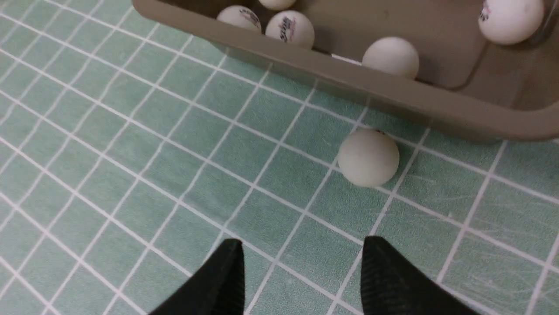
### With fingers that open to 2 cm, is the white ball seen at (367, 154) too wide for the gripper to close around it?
Yes

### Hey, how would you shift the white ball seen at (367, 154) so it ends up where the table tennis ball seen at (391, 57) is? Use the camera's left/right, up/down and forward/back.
Right: 1.4 cm, up: 5.4 cm, forward: 0.5 cm

